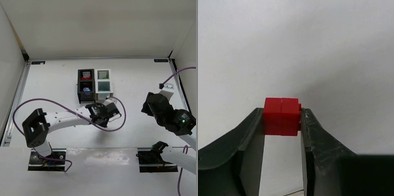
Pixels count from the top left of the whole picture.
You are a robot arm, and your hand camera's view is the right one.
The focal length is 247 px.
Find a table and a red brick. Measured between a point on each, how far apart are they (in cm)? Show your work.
Table: pixel (377, 27), depth ≈ 19.8 cm
Red brick: pixel (282, 115), depth ≈ 13.5 cm
Difference in the image plane ≈ 9.8 cm
Depth difference = 19.8 - 13.5 = 6.3 cm
Straight-line distance = √(difference in the image plane² + depth difference²) = √(9.8² + 6.3²) = 11.7 cm
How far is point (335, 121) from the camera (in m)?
0.23
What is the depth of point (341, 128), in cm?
23.4
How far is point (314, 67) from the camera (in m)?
0.21
